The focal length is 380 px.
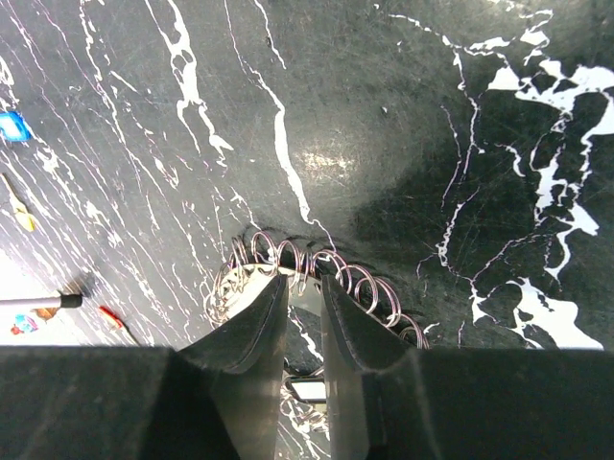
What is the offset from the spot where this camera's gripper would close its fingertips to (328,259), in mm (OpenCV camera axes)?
(11, -8, 20)

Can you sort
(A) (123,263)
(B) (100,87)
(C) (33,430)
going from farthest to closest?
(A) (123,263) > (B) (100,87) > (C) (33,430)

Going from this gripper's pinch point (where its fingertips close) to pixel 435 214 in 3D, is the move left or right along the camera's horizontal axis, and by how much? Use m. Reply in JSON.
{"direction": "right", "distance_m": 0.044}

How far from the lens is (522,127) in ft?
0.315

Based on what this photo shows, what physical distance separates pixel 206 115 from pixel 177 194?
0.214 ft

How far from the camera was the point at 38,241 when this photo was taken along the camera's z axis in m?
0.477

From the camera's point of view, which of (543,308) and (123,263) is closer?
(543,308)

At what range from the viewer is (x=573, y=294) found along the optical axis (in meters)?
0.113

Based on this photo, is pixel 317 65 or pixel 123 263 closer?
pixel 317 65

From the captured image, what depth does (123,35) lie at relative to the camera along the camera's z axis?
0.163 metres

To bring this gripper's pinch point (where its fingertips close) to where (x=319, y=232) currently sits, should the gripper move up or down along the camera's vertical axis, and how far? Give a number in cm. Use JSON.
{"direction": "up", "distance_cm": 2.0}

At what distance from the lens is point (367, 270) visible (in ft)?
0.522

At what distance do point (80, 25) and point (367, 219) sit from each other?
0.164m

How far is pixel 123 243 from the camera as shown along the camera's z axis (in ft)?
1.006

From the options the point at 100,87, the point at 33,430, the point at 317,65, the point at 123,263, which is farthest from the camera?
the point at 123,263

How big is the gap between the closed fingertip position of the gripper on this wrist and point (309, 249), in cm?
2.7

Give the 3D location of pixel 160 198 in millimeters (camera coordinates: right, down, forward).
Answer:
(-89, -21, 227)

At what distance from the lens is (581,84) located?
84 millimetres

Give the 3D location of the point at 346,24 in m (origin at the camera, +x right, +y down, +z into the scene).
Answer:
(0.011, -0.060, 0.106)

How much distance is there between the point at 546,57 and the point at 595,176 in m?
0.032

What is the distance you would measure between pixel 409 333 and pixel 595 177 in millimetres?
96

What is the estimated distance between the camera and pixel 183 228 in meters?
0.232

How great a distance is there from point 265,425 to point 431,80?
3.82 inches

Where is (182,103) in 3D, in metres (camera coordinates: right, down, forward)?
(-0.055, -0.058, 0.166)

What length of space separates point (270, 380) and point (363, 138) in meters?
0.080

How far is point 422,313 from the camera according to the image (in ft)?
0.508
